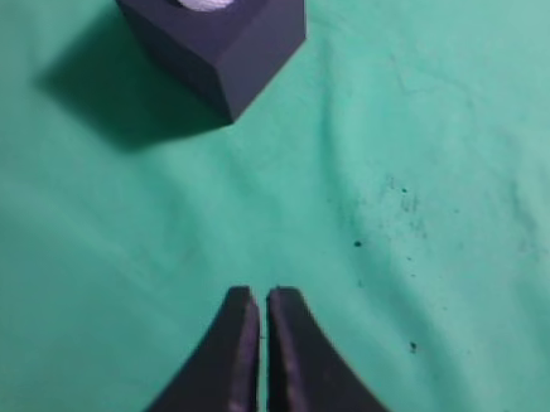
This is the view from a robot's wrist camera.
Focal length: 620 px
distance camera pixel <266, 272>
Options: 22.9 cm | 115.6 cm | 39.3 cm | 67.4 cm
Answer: 39.3 cm
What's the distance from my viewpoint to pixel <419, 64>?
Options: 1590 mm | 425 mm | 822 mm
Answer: 425 mm
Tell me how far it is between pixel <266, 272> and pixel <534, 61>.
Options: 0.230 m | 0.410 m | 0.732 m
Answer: 0.230 m
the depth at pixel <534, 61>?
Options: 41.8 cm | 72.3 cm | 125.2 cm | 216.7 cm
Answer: 41.8 cm
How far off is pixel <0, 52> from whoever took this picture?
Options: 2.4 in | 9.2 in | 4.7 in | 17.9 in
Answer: 17.9 in
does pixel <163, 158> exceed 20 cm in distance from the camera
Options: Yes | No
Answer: Yes
